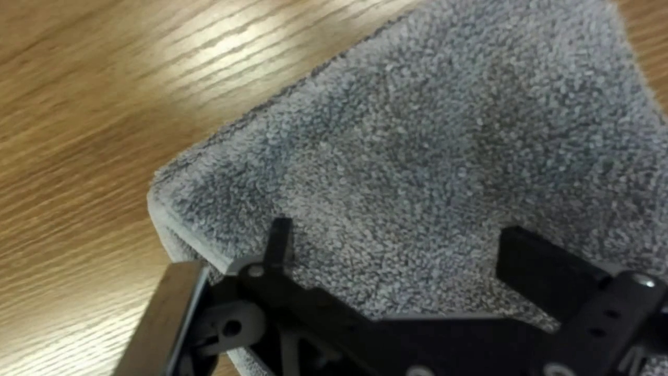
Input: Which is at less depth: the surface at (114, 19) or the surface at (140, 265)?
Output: surface at (114, 19)
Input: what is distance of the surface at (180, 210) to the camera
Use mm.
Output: 166
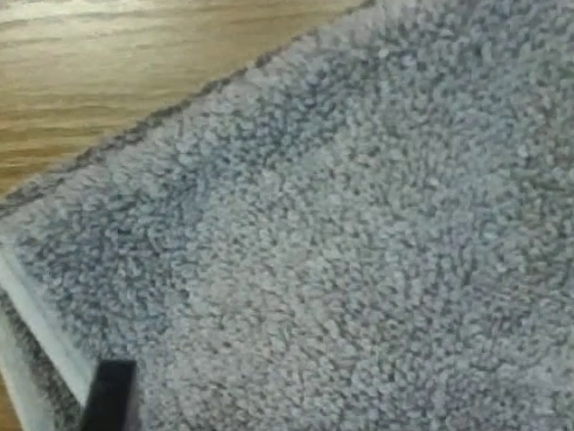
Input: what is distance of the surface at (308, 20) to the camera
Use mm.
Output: 216
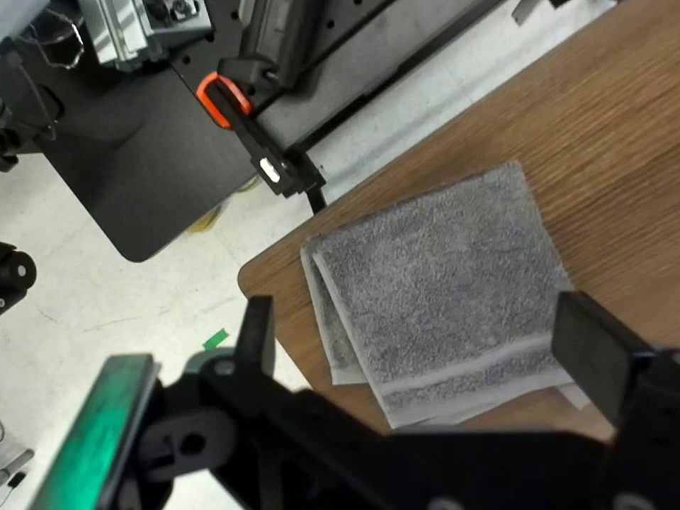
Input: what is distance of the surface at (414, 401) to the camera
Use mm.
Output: 417
